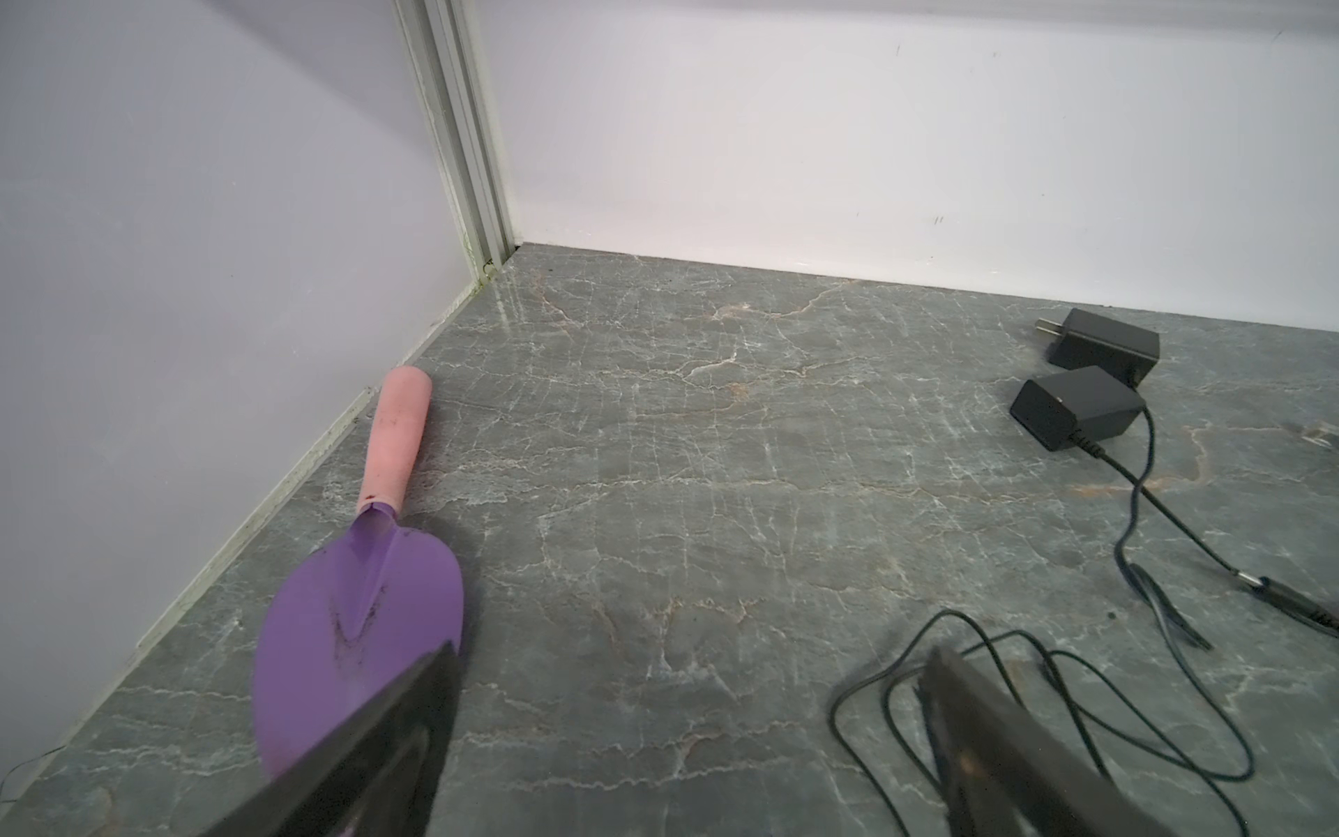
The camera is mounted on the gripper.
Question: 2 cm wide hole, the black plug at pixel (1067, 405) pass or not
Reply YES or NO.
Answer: NO.

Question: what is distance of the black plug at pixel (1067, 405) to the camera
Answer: 25.6 cm.

